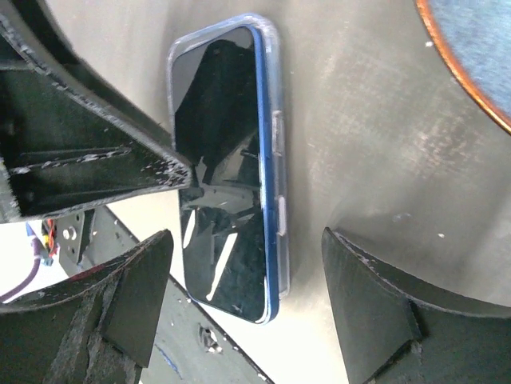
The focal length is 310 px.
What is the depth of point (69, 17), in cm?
26.6
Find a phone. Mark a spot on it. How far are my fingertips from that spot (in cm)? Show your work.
Where the fingertips would meet: pixel (247, 237), depth ≈ 14.9 cm
Phone: pixel (224, 84), depth ≈ 15.3 cm
Forward = object depth - fingertip depth = 15.3 - 14.9 = 0.4 cm
Right of the fingertips ≈ -1.1 cm
Down from the fingertips ≈ -7.4 cm
Total distance = √(forward² + right² + down²) = √(0.4² + (-1.1)² + (-7.4)²) = 7.5 cm
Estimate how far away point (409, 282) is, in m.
0.09
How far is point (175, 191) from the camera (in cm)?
21.4
